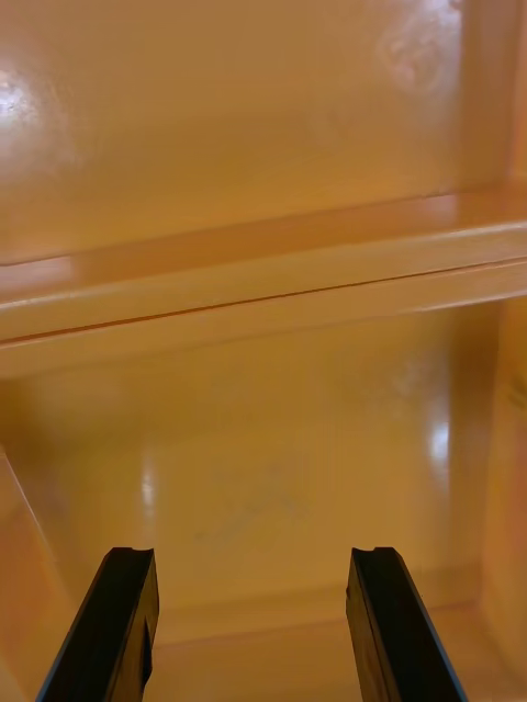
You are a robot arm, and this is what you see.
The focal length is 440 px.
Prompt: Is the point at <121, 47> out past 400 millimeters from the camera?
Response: nope

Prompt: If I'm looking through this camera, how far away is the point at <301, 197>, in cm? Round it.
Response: approx. 21 centimeters

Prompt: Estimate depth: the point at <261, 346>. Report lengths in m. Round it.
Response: approx. 0.24 meters

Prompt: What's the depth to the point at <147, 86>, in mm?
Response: approx. 189 millimeters

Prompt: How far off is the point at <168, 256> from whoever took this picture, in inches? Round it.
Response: approx. 7 inches

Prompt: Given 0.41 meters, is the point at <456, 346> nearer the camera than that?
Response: yep

